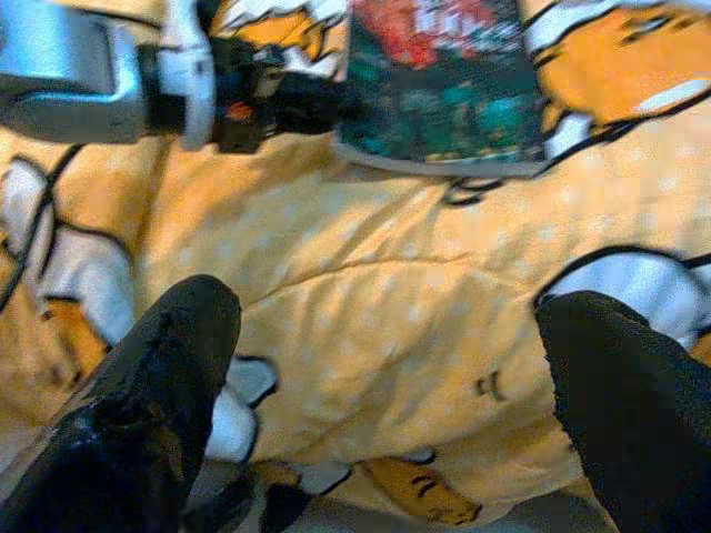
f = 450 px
<question>distance camera pixel [488, 72]
Round it. Answer in a sentence.</question>
<answer>Pixel [488, 72] appears at a camera distance of 32 centimetres.</answer>
<question>For this photo, is pixel [399, 77] or pixel [618, 353] closer to the camera? Answer in a sentence.</question>
<answer>Comparing pixel [399, 77] with pixel [618, 353], the nearer to the camera is pixel [618, 353].</answer>
<question>For this image, determine the depth of pixel [67, 331]. Round it. Answer in a sentence.</question>
<answer>From where the picture was taken, pixel [67, 331] is about 32 centimetres away.</answer>
<question>Quick one: depth of pixel [76, 341]? Round it. Answer in a sentence.</question>
<answer>From the lens, pixel [76, 341] is about 32 centimetres away.</answer>
<question>Check whether the distance from the camera to pixel [684, 82] is below 20 centimetres.</question>
<answer>No.</answer>
<question>What depth would a depth sensor at the camera report for pixel [67, 225]? Round it. Answer in a sentence.</question>
<answer>The range from the camera to pixel [67, 225] is 30 centimetres.</answer>
<question>Pixel [399, 77] is how far from pixel [684, 82]? Round it. Answer in a sentence.</question>
<answer>The segment joining pixel [684, 82] and pixel [399, 77] has a length of 18 centimetres.</answer>
